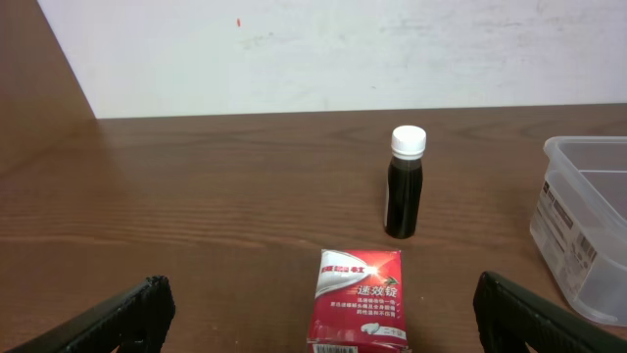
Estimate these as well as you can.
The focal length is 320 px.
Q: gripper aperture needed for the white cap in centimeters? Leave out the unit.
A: 2.8
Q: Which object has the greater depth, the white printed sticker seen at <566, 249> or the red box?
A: white printed sticker
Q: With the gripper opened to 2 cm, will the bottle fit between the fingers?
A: no
